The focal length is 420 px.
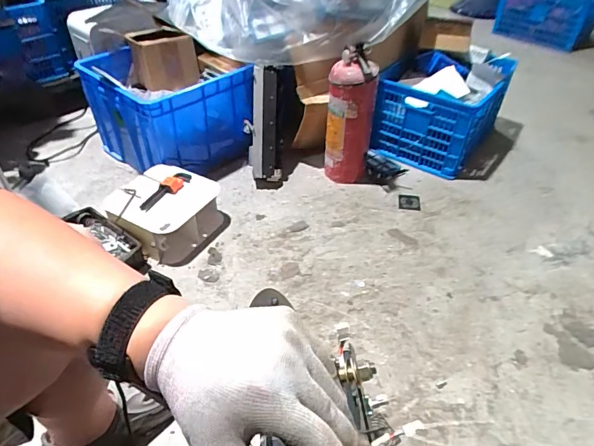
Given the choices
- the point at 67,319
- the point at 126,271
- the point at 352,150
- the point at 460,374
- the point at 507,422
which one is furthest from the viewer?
the point at 352,150

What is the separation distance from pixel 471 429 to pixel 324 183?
2.706 feet

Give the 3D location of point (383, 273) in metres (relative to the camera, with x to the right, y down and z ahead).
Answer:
(0.225, 0.131, 1.088)

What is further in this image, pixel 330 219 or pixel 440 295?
pixel 330 219

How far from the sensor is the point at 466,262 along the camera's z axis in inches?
43.45

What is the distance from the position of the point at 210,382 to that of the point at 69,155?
1437mm

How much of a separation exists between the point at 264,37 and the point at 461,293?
0.891 meters

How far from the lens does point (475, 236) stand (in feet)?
3.863

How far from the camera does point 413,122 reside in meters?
1.380

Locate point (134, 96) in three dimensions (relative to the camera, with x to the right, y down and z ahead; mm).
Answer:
(-443, -345, 1142)

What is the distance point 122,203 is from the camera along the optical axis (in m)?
1.131

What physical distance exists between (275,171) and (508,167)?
0.813m

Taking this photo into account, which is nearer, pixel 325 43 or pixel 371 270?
pixel 371 270

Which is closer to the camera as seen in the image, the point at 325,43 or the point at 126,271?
the point at 126,271

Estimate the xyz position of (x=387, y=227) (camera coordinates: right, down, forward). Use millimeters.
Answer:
(262, 14, 1217)

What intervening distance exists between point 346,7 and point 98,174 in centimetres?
93.7

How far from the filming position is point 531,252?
1.148 m

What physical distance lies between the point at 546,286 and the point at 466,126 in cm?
52.2

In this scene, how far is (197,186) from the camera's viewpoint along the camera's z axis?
1.161 meters

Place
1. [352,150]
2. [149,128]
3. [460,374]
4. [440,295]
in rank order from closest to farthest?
[460,374], [440,295], [149,128], [352,150]

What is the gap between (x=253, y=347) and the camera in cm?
25.9

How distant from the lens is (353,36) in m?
1.328

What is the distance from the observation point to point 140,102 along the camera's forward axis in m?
1.135
